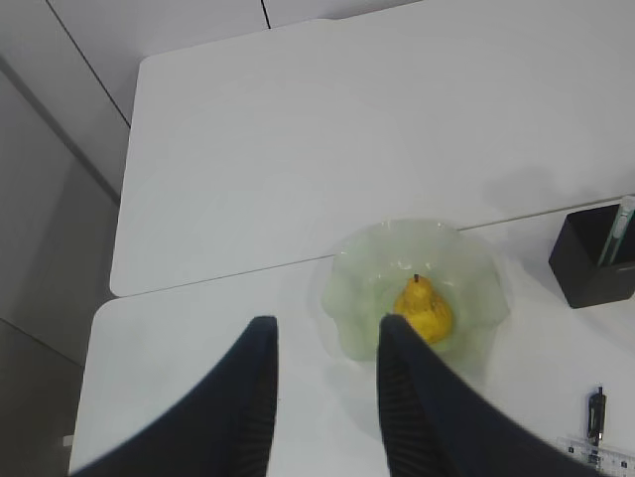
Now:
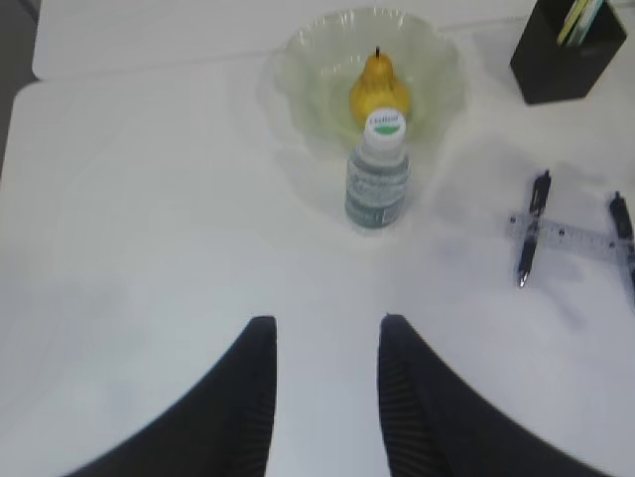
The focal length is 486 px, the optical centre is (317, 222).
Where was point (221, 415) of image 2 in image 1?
on the gripper
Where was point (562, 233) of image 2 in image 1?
[624, 465]
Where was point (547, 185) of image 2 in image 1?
[602, 405]
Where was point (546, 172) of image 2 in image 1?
[599, 389]
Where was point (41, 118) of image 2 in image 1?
[116, 332]
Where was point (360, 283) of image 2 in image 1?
out of view
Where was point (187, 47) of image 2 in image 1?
[243, 255]
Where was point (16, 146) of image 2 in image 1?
[94, 362]
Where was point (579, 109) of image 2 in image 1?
[625, 312]
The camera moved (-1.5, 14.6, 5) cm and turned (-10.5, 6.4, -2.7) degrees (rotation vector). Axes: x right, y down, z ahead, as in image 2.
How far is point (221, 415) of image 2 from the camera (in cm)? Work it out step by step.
In image 1: it moves with the camera, so can't triangulate
Depth by eye: about 7.6 cm
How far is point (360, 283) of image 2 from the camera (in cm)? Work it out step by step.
In image 1: out of view, so can't triangulate
Depth by eye: about 51.0 cm
